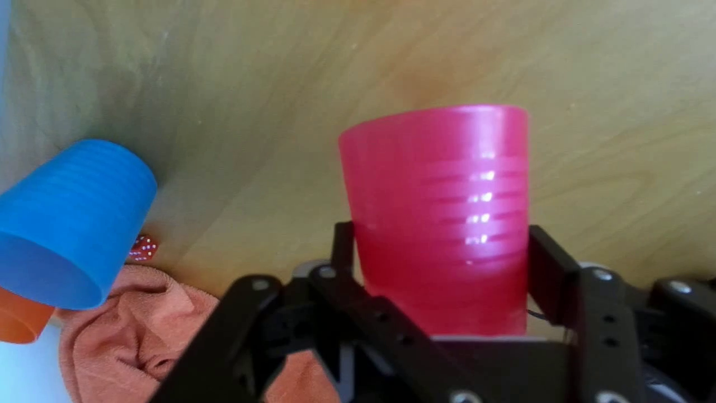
Q1. Is pixel 512,216 in excess of 20 cm from the lens?
A. No B. Yes
A1. A

Q2. Depth to pixel 569,56, please.
A. 87.1 cm B. 51.6 cm C. 18.1 cm D. 30.6 cm
A2. C

Q3. Estimate the camera's range to pixel 45,338.
A. 169.7 cm B. 51.9 cm C. 93.8 cm
A3. B

